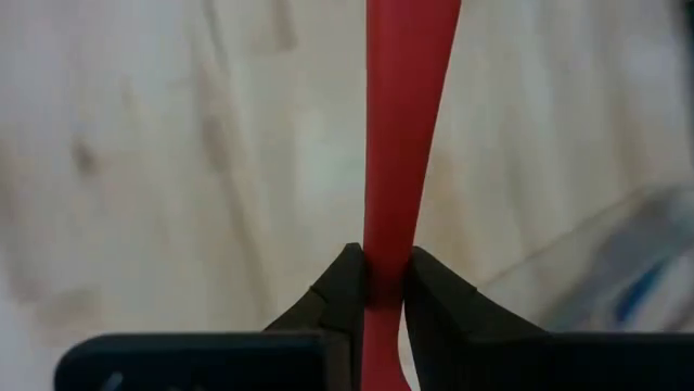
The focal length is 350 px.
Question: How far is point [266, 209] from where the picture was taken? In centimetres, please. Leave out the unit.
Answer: 25.5

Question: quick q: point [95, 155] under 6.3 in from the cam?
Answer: Nope.

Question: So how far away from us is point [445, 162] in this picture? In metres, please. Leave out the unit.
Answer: 0.285

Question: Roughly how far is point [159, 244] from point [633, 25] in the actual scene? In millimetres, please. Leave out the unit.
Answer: 454

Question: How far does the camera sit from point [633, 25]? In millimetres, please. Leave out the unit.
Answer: 329

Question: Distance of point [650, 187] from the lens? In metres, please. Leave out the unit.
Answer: 0.325

